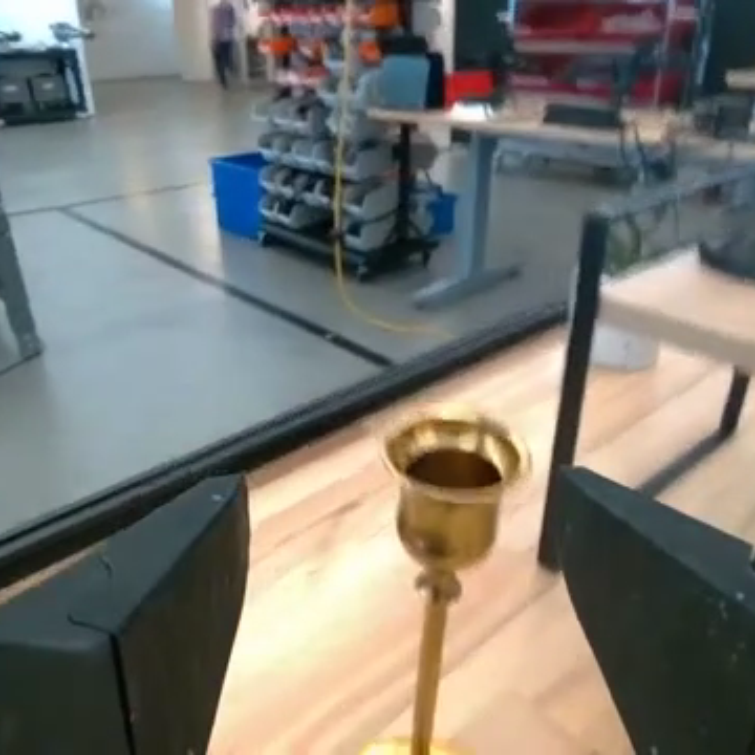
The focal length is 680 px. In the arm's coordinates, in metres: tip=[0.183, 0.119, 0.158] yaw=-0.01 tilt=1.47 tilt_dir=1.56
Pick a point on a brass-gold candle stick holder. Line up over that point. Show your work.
Brass-gold candle stick holder: at (456, 458)
Where the gripper would land: below the image
Gap right in the image ≈ 0.015 m
Gap up in the image ≈ 0.042 m
Image right, in the arm's axes = (cos(yaw), sin(yaw)) = (cos(-0.01), sin(-0.01)) = (1.000, -0.010)
Image up, in the arm's axes = (-sin(yaw), cos(yaw)) = (0.010, 1.000)
Move = gap right * image right + gap up * image up = 0.015 * (1.000, -0.010) + 0.042 * (0.010, 1.000) = (0.015, 0.042) m
Goal = tip + move = (0.183, 0.119) + (0.015, 0.042) = (0.198, 0.161) m
Distance to move = sqrt(0.015^2 + 0.042^2) = 0.045 m
Already lined up (within 0.02 m)? 0.045 >= 0.02, so no
